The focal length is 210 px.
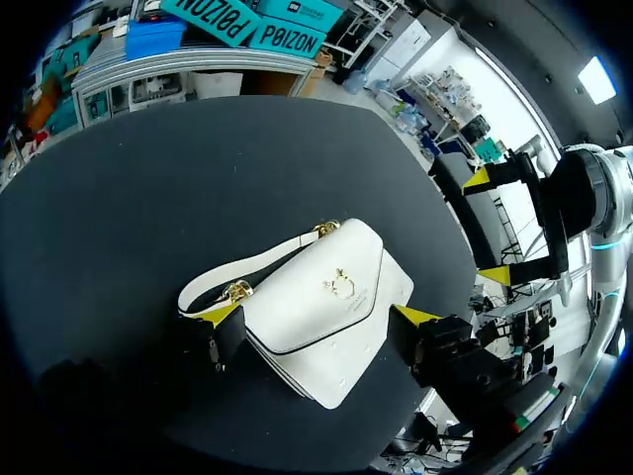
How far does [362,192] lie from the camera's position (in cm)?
38.1

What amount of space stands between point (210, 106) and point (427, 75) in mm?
5790

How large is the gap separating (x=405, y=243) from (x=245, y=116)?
15.26 inches

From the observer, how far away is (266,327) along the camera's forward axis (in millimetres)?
156

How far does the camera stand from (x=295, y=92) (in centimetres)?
86.0

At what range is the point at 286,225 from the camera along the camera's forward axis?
0.886ft

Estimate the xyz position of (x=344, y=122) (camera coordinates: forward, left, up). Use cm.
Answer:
(48.8, -7.5, 29.6)

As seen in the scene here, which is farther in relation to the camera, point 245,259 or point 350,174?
point 350,174

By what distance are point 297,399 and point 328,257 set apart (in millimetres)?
168

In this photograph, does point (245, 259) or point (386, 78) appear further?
point (386, 78)

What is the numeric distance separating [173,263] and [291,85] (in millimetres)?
1013

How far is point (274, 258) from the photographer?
23.9 cm

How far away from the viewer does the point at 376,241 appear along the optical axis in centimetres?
25.9

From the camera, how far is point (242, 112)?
32.5 cm

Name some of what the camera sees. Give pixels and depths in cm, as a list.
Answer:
- bag (326, 346): 16.9 cm

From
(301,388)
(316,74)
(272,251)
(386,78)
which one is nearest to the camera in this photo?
(301,388)

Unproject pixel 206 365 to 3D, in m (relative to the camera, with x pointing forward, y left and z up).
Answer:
(0.055, 0.038, -0.045)

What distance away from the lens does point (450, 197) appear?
35.73 inches
